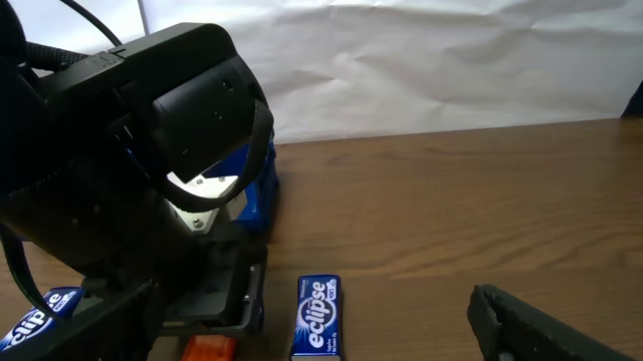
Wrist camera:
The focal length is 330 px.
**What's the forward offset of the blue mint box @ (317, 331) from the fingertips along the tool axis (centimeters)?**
In the pointing direction, the distance still to close between the jaws and the blue mint box @ (317, 331) is 9.5 centimeters.

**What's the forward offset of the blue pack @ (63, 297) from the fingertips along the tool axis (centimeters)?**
In the pointing direction, the distance still to close between the jaws and the blue pack @ (63, 297) is 13.8 centimeters.

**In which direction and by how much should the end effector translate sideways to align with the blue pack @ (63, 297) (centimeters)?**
The lateral shift required before the jaws line up with the blue pack @ (63, 297) is 24.0 centimeters left.

